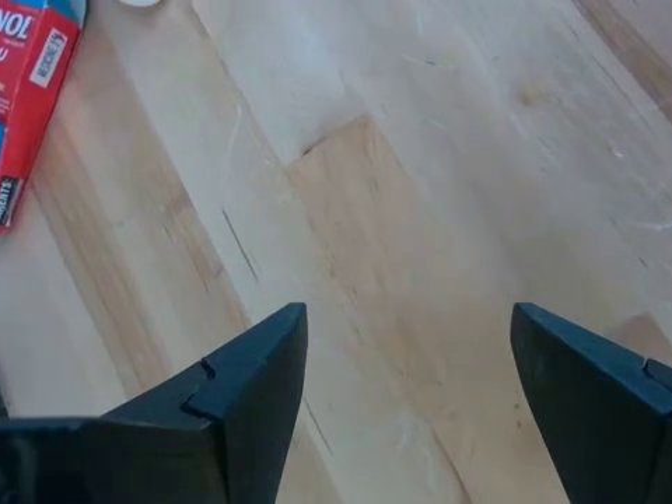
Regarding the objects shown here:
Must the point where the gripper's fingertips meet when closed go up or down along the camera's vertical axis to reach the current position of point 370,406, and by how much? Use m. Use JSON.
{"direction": "down", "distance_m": 0.043}

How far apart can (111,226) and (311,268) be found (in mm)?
108

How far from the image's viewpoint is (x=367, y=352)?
0.182 metres

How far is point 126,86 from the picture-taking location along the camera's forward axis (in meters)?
0.237

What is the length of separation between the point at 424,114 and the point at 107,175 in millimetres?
159

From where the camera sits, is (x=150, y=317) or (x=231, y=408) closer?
(x=231, y=408)

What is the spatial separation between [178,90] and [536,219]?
0.574 ft

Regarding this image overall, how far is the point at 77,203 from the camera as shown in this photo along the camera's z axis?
0.788 ft

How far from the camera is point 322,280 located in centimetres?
19.1

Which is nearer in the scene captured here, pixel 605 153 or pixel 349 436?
pixel 605 153

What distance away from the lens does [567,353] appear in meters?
0.078

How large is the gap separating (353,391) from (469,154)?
104 mm

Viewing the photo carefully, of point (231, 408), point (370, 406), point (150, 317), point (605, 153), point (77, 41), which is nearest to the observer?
point (231, 408)

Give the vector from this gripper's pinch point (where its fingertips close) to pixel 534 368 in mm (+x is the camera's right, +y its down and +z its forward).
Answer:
(21, 6, -16)

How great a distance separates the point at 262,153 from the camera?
20.7 centimetres

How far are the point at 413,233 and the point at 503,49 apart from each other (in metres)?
0.081

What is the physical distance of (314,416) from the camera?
0.187 metres

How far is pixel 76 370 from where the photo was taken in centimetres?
23.0

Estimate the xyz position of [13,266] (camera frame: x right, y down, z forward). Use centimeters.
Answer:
(-16.6, 0.8, 25.1)

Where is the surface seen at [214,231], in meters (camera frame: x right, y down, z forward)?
(-0.054, -0.009, 0.211)

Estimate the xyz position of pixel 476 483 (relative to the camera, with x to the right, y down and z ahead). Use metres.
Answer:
(0.052, 0.085, 0.163)

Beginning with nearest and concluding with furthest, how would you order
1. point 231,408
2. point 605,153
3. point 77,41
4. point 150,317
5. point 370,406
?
point 231,408 < point 605,153 < point 370,406 < point 150,317 < point 77,41

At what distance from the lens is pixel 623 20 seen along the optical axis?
0.160 meters

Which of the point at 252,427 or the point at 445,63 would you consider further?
the point at 445,63

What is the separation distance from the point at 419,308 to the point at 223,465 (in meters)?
0.124

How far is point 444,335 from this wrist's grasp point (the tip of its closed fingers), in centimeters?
6.9

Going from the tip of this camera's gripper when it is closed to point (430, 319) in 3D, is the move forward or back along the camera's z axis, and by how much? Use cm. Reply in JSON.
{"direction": "forward", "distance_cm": 6.7}
